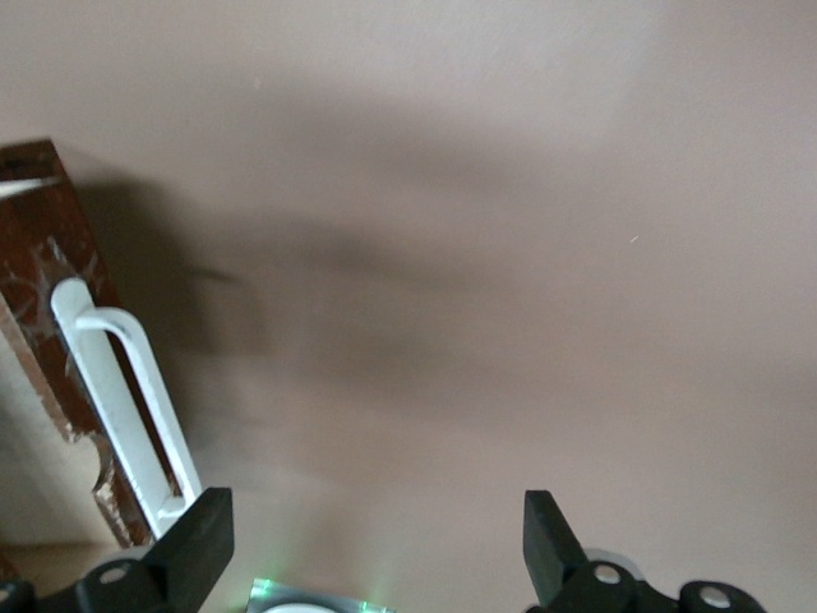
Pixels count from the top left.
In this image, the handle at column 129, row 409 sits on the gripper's left.
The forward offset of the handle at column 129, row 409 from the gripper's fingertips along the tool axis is 16.8 centimetres.
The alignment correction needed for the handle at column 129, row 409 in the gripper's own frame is 17.9 centimetres left and 4.1 centimetres down.
